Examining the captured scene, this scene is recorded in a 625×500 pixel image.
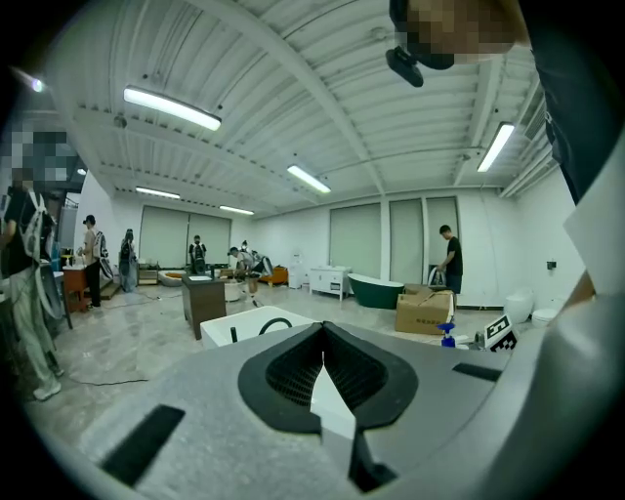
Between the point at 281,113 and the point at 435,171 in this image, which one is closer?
the point at 281,113

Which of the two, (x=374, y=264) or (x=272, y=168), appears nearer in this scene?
(x=272, y=168)

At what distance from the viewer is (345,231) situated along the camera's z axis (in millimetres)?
4096

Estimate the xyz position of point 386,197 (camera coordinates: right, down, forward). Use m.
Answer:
(1.783, -1.322, 3.439)

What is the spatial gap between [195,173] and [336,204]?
12.305 feet

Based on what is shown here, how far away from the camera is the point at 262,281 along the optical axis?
16.834ft

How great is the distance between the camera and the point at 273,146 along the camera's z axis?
2.102 metres

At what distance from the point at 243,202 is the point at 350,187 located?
3516 millimetres

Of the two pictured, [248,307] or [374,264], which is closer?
[248,307]

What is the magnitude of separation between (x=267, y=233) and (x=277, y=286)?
7.594 ft

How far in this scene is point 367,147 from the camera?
2.061 m

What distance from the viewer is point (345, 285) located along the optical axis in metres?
3.590

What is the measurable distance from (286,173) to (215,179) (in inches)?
71.55

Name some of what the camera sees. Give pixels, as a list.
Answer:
- bottle (446, 335)

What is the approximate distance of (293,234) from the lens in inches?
198.86

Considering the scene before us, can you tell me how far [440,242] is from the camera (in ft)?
9.112

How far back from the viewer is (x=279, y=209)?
529.3 centimetres

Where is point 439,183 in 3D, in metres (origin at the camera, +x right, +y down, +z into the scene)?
(2.745, -1.479, 2.542)
